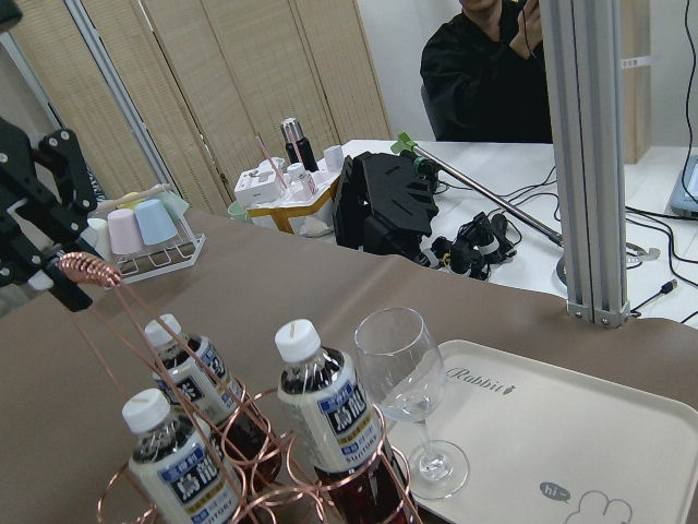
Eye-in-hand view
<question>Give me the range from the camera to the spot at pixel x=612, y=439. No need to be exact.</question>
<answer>The spot at pixel x=612, y=439 sits about 51 centimeters away.</answer>
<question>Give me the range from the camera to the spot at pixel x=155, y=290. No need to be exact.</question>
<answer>The spot at pixel x=155, y=290 sits about 109 centimeters away.</answer>
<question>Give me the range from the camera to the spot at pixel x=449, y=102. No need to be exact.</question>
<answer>The spot at pixel x=449, y=102 sits about 152 centimeters away.</answer>
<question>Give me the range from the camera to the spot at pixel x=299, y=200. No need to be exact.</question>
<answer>The spot at pixel x=299, y=200 sits about 125 centimeters away.</answer>
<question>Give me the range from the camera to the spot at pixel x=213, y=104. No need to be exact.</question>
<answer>The spot at pixel x=213, y=104 sits about 197 centimeters away.</answer>
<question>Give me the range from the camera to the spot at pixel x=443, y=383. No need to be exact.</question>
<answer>The spot at pixel x=443, y=383 sits about 46 centimeters away.</answer>
